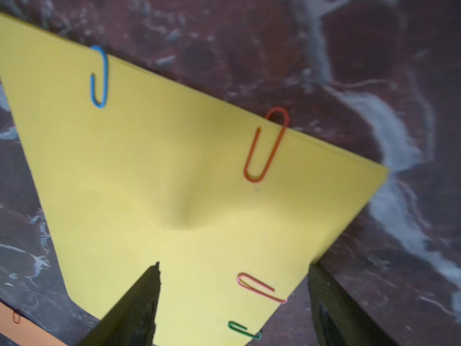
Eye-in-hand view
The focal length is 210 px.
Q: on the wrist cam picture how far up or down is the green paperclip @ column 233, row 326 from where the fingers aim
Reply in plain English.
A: For the arm to point straight at the green paperclip @ column 233, row 326, its up/down shift in the gripper's own frame is 6.4 centimetres down.
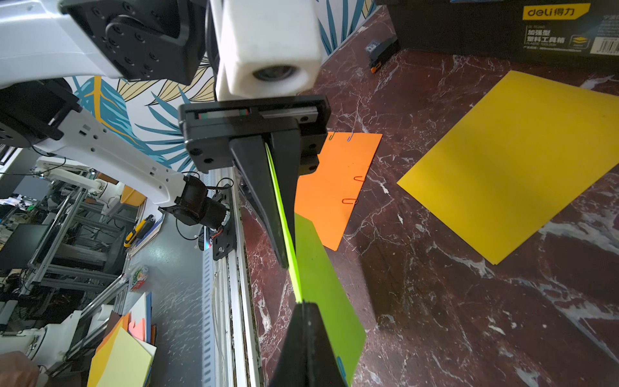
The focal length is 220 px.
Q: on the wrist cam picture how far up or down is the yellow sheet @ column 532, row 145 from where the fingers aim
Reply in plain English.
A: For the arm to point straight at the yellow sheet @ column 532, row 145, its up/down shift in the gripper's own frame is 1.7 centimetres up.
